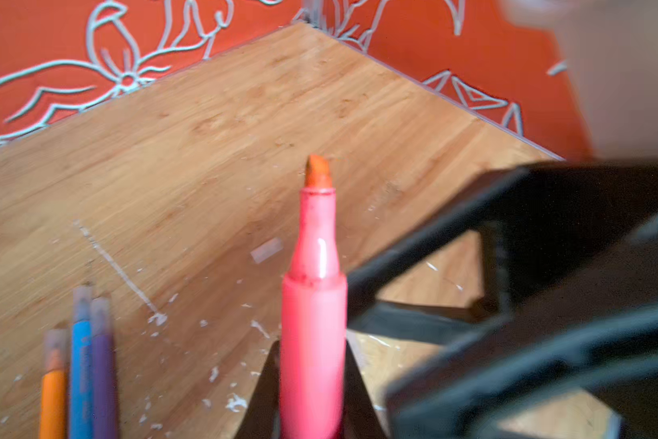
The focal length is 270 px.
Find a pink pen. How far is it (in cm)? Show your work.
Position in the image: (312, 344)
Edges: (281, 302), (346, 304)
Size in the image = √((346 − 281)² + (304 − 302)²) = 65 px
Physical size ≈ 1.4 cm
Distance = focal length × physical size ÷ size in the image = 270 × 1.4 ÷ 65 = 5.8 cm
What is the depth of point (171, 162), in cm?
38.6
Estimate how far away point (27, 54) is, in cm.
38.4
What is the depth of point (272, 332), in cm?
26.8
